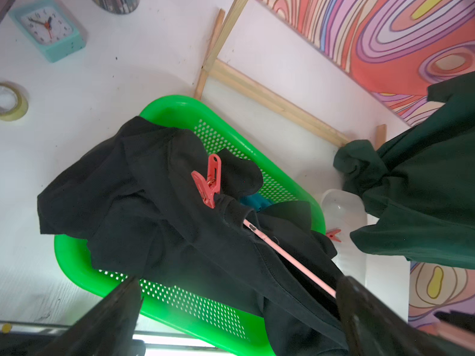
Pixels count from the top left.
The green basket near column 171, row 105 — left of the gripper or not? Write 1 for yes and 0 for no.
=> 1
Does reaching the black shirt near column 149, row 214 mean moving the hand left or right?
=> left
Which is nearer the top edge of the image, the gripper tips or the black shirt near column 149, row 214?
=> the black shirt near column 149, row 214
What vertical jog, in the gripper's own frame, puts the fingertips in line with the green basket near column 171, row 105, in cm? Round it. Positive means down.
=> -4
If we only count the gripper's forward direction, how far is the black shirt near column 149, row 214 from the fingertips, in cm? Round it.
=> 14
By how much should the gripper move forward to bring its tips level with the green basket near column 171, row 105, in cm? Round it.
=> 24
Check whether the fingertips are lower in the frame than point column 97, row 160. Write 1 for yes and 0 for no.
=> 1
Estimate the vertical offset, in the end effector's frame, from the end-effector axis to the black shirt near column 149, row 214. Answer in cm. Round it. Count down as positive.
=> 7
